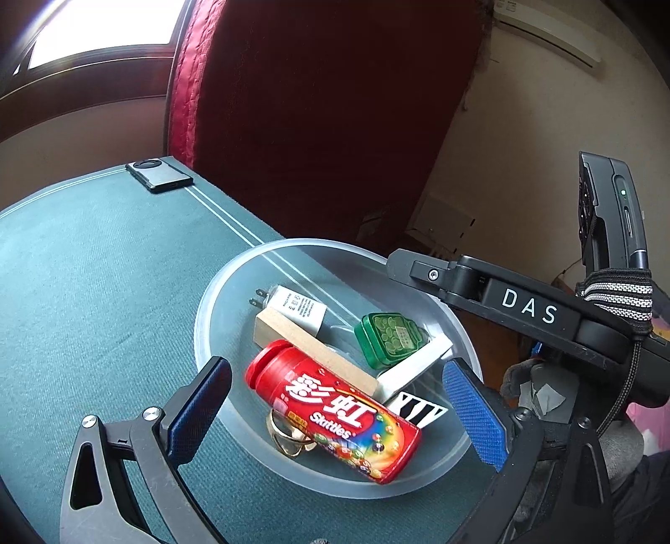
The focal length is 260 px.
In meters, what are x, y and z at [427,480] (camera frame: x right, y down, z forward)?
(0.050, 0.108, 0.105)

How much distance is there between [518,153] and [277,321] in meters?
1.91

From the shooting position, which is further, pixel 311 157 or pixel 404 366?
pixel 311 157

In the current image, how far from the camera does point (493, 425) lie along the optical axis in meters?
0.06

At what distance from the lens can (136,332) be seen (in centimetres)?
14.2

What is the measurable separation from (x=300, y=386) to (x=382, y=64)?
0.87 m

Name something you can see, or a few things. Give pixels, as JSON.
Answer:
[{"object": "clear bowl", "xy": [217, 289]}]

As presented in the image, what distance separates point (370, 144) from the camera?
2.665ft

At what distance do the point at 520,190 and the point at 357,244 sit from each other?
1.26m

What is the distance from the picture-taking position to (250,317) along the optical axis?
7.61 inches

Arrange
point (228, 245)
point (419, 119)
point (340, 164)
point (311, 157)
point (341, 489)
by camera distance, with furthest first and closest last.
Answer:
1. point (419, 119)
2. point (340, 164)
3. point (311, 157)
4. point (228, 245)
5. point (341, 489)

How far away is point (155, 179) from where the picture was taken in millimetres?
295

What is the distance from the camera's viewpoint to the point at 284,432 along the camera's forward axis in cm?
11.5

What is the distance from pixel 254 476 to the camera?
10.8cm

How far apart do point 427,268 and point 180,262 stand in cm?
21.0

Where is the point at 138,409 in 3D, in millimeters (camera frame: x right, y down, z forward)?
(-118, 75, 107)

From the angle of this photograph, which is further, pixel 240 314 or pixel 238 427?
pixel 240 314

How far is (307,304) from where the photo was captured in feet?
0.64
